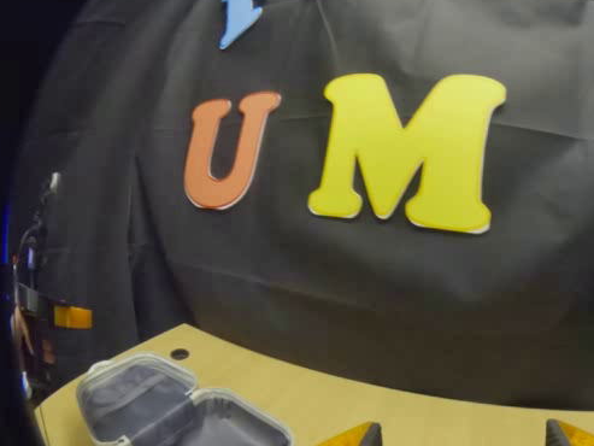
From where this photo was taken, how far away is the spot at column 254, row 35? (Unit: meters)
Approximately 0.924 meters.
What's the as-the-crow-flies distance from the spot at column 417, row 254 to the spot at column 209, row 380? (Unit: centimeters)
Approximately 52.8 centimeters.
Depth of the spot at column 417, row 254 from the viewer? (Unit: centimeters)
Approximately 64.6 centimeters.
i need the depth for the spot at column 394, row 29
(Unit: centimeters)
Approximately 69.1 centimeters.
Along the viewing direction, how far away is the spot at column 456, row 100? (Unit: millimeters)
Approximately 618 millimeters.
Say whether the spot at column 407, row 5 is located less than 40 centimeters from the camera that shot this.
No.
